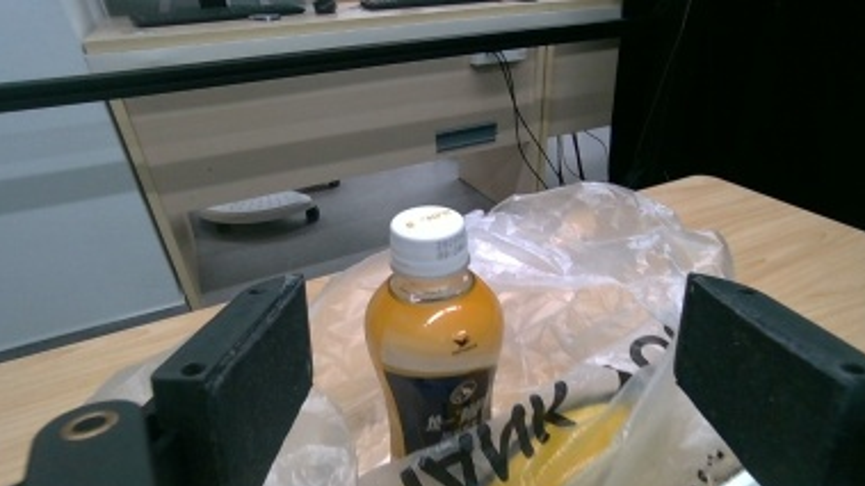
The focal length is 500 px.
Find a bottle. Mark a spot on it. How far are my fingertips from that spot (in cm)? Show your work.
Where the fingertips would meet: at (485, 306), depth ~ 11.4 cm
Bottle: at (432, 331), depth ~ 19.0 cm
Ahead = object depth - fingertip depth = 19.0 - 11.4 = 7.6 cm
Right of the fingertips ~ -1.4 cm
Down from the fingertips ~ 1.5 cm
Distance = sqrt(ahead**2 + right**2 + down**2) = sqrt(7.6**2 + (-1.4)**2 + 1.5**2) = 7.9 cm
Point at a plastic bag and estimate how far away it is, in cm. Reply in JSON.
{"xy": [599, 284], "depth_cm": 27.1}
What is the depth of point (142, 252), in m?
1.27
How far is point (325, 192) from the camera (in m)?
2.15
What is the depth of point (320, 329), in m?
0.31
